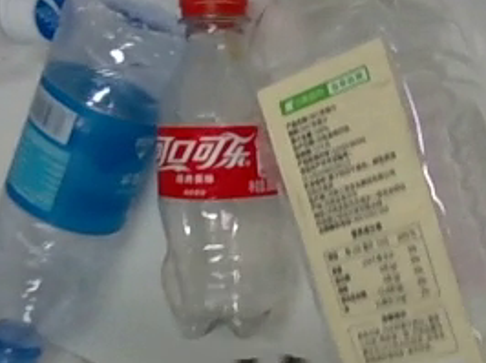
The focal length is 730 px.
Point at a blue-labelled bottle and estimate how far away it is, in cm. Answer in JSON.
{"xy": [83, 161], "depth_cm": 33.5}
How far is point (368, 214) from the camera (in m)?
0.25
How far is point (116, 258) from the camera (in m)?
0.41
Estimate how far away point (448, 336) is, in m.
0.25
